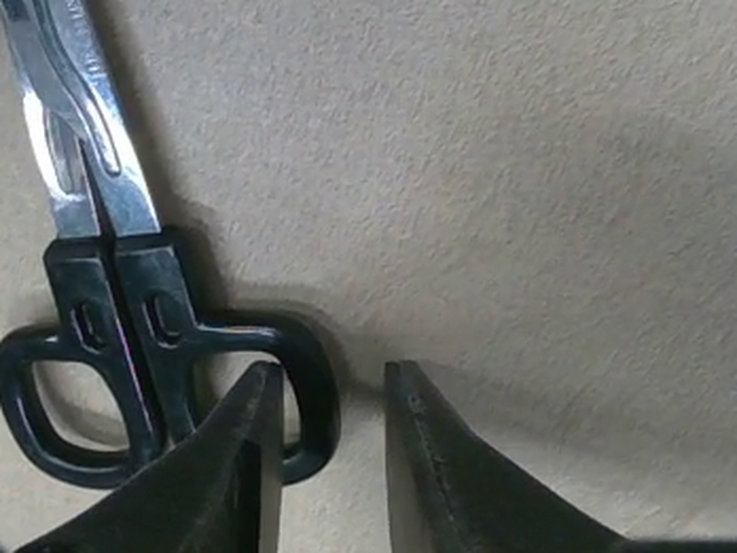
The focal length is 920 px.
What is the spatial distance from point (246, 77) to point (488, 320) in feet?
0.171

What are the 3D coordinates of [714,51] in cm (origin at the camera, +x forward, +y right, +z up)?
(11.9, 4.4, 2.9)

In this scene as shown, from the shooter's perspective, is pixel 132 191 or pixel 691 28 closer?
pixel 691 28

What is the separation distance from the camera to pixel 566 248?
0.445 feet

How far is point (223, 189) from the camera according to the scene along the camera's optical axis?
0.143 m

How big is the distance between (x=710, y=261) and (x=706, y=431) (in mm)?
30

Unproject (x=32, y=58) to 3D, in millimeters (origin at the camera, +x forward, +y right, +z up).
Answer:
(136, -50, 32)

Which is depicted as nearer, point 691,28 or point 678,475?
point 691,28

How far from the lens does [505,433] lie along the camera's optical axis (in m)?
0.153

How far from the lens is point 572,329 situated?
141 millimetres

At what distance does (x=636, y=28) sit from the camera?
0.120 m

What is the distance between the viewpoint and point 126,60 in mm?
137

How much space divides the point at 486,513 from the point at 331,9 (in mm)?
74

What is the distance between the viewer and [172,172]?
14.4 cm

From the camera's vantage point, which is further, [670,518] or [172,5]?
[670,518]

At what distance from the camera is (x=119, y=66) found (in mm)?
137

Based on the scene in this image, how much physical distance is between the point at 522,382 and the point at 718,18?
0.202ft

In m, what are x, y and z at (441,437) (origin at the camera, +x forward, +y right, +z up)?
(0.106, 0.008, -0.019)

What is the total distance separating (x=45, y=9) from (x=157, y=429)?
69mm

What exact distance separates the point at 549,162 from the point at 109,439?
96 millimetres

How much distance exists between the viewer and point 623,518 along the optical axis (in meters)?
0.156
